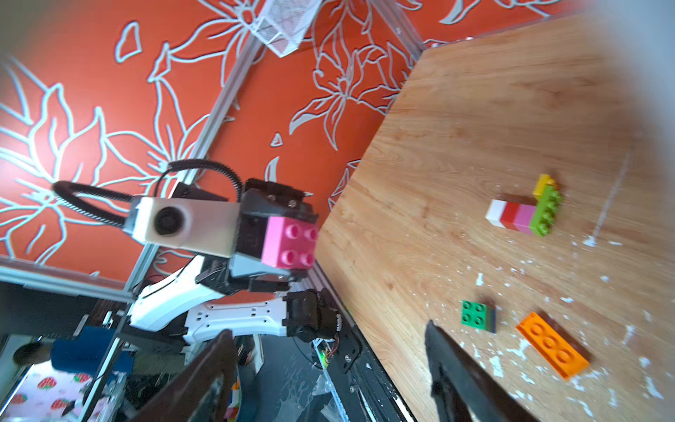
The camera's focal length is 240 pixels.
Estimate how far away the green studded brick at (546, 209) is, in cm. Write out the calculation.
Real span ≈ 6.7 cm
Endpoints: (537, 235), (555, 188)
Span in pixels = √((555 - 537)² + (235 - 188)²) = 50 px
Depth = focal length × real span / span in pixels = 240 × 6.7 / 50 = 32.2 cm
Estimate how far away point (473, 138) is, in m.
0.498
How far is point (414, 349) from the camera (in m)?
0.420
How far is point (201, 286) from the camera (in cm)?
37.4
